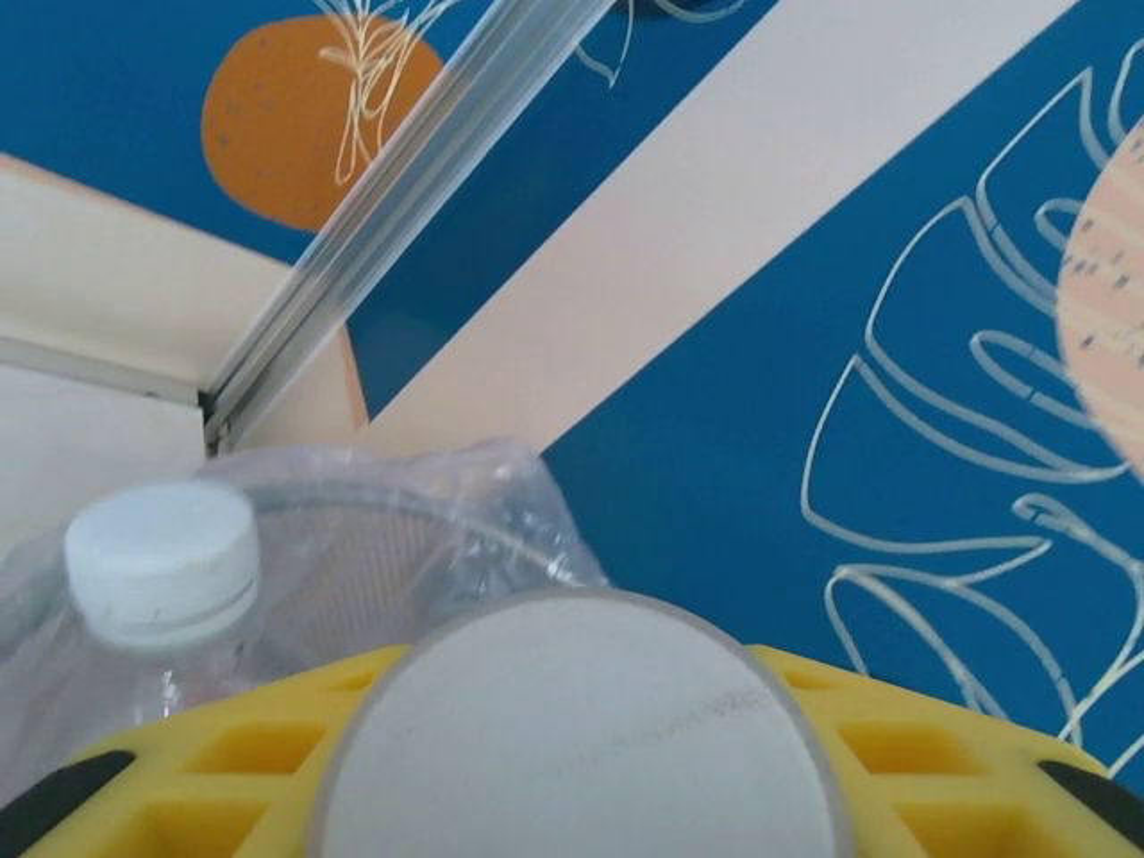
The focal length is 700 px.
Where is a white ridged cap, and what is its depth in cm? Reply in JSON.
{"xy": [161, 558], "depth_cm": 12.1}
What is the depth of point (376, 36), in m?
0.41
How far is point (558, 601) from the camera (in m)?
0.07
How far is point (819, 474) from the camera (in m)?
0.27
